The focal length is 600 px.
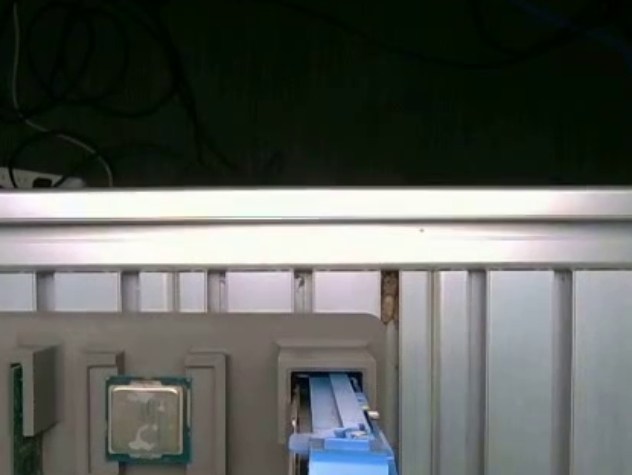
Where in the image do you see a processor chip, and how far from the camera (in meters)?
[150, 419], 0.254 meters

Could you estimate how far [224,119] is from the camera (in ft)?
3.680

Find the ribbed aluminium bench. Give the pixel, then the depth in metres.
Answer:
(579, 407), 0.277 metres

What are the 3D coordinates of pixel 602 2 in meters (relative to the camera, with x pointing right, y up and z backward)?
(0.526, 0.431, -1.137)

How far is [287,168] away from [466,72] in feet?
1.226

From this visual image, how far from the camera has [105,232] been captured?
0.279m

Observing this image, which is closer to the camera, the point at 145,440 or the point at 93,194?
the point at 145,440

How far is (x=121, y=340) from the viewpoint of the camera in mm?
266

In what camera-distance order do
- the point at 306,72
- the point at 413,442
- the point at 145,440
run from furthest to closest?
the point at 306,72
the point at 413,442
the point at 145,440

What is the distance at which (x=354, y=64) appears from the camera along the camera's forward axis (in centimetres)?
112.7

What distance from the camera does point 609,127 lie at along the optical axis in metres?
1.130

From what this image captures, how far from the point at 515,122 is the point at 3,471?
1.051m

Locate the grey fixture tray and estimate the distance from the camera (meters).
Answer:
[229,340], 0.268 meters

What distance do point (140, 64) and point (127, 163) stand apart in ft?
0.606

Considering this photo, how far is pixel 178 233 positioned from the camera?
0.279 metres

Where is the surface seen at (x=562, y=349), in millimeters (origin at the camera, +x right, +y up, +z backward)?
(115, -52, -278)

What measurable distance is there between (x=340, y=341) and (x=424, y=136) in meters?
0.907

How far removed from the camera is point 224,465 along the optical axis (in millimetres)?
256

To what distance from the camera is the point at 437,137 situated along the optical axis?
112.4 centimetres

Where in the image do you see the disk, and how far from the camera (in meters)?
[346, 431], 0.164 meters
